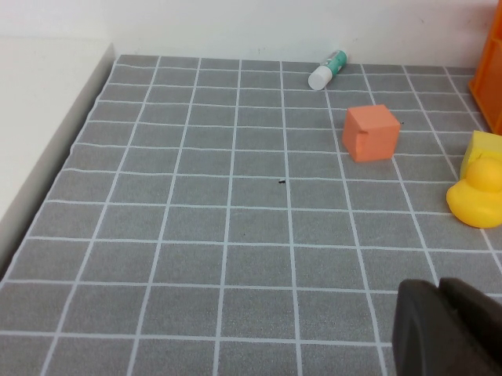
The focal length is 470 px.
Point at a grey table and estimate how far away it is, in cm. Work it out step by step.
Pixel: (197, 236)
Edges: (37, 215), (451, 215)
Apparent span = 451 − 37 = 414 px
True span ≈ 33.8 cm
Distance = focal length × true span ÷ apparent span = 470 × 33.8 ÷ 414 = 38.4 cm
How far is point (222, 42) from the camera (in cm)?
60.8
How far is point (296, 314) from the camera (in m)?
0.317
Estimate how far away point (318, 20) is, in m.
0.584
